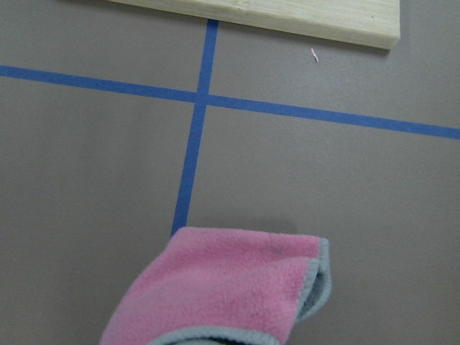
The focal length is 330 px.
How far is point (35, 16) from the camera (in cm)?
29.4
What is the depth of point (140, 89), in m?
0.279
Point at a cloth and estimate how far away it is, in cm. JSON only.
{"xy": [221, 285], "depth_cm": 16.7}
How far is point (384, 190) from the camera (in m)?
0.265
